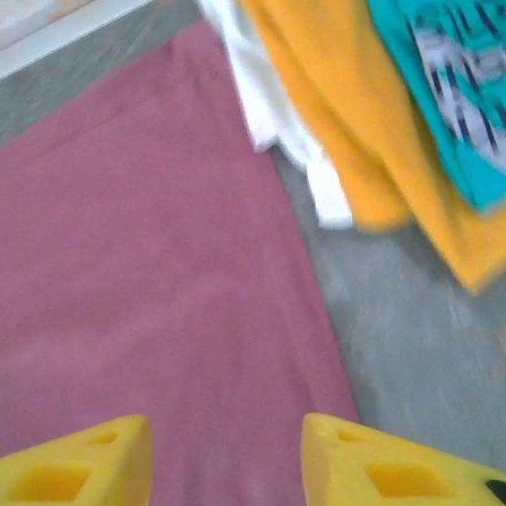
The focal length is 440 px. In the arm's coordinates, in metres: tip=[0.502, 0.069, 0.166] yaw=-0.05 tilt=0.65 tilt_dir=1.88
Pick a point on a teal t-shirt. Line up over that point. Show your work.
Teal t-shirt: pixel (490, 68)
Spot straight below the gripper: (296, 374)
Gap right in the picture ~ 0.085 m
Gap up in the picture ~ 0.124 m
Picture right, in the arm's axes = (cos(yaw), sin(yaw)) = (cos(-0.05), sin(-0.05)) = (0.999, -0.050)
Picture up, in the arm's axes = (-sin(yaw), cos(yaw)) = (0.050, 0.999)
Move = gap right * picture right + gap up * picture up = 0.085 * (0.999, -0.050) + 0.124 * (0.050, 0.999) = (0.091, 0.120) m
Goal = tip + move = (0.502, 0.069) + (0.091, 0.120) = (0.593, 0.189) m
Length of the move = sqrt(0.091**2 + 0.120**2) = 0.151 m
Lined up before moving (within 0.02 m)? 0.151 >= 0.02, so no
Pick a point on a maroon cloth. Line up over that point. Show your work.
Maroon cloth: pixel (113, 268)
Spot straight below the gripper: (296, 374)
Gap right in the picture ~ -0.105 m
Gap up in the picture ~ 0.060 m
Picture right, in the arm's axes = (cos(yaw), sin(yaw)) = (cos(-0.05), sin(-0.05)) = (0.999, -0.050)
Picture up, in the arm's axes = (-sin(yaw), cos(yaw)) = (0.050, 0.999)
Move = gap right * picture right + gap up * picture up = -0.105 * (0.999, -0.050) + 0.060 * (0.050, 0.999) = (-0.102, 0.065) m
Goal = tip + move = (0.502, 0.069) + (-0.102, 0.065) = (0.400, 0.134) m
Length of the move = sqrt((-0.102)**2 + 0.065**2) = 0.121 m
Lined up before moving (within 0.02 m)? 0.121 >= 0.02, so no
